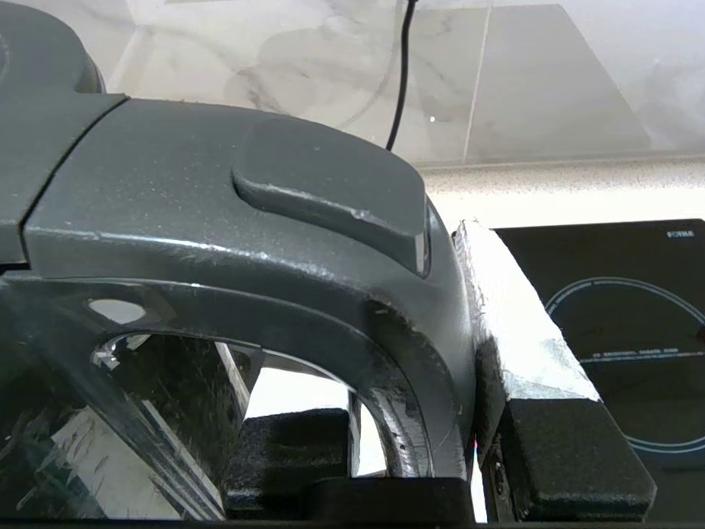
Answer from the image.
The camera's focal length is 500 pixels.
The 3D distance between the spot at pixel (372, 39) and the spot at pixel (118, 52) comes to 24.3 centimetres.
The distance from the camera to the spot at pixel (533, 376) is 8.2 centimetres.
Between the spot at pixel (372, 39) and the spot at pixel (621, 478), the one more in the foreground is the spot at pixel (621, 478).
